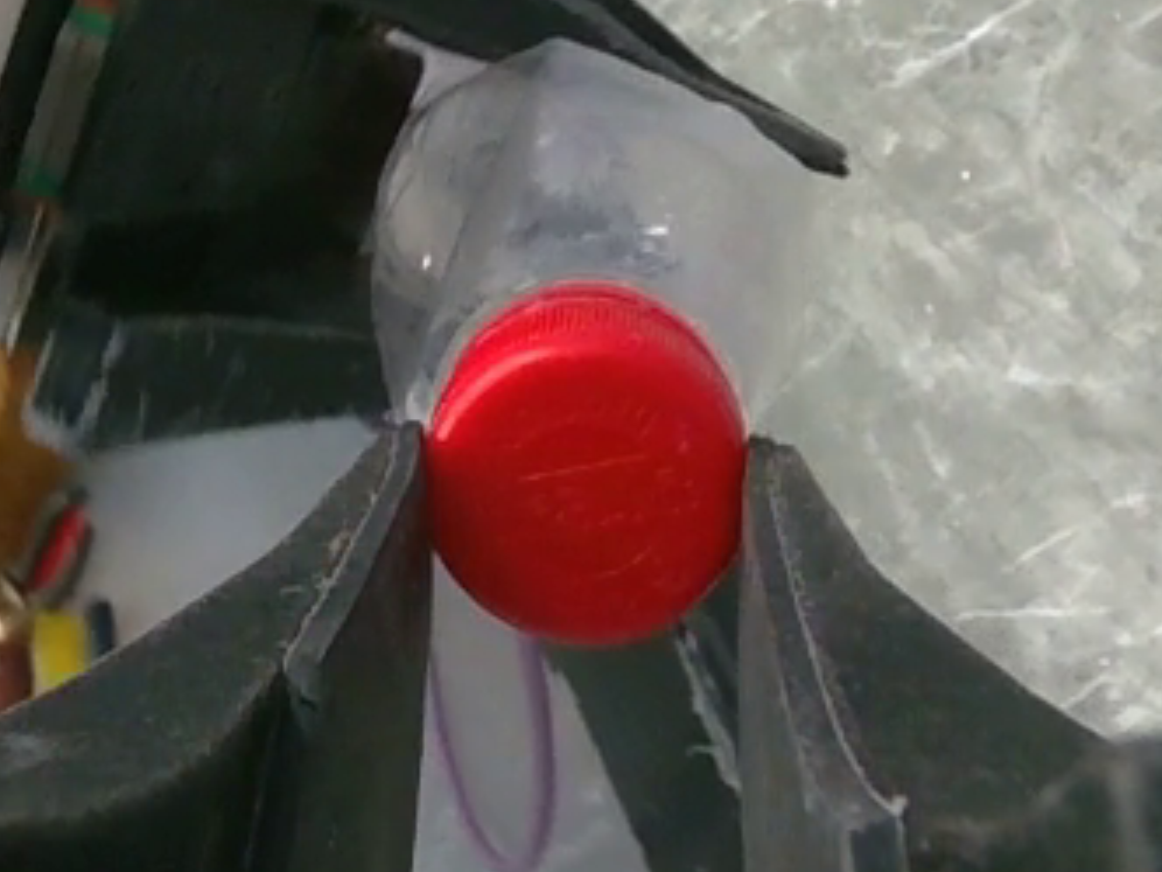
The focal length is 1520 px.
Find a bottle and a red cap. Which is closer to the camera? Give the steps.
Bottle: at (586, 194), depth ≈ 22.2 cm
Red cap: at (586, 428), depth ≈ 13.6 cm
Compare the depths: 13.6 < 22.2
Closer to the camera: red cap
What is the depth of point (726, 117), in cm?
24.3
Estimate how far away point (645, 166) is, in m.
0.230
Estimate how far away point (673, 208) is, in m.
0.229
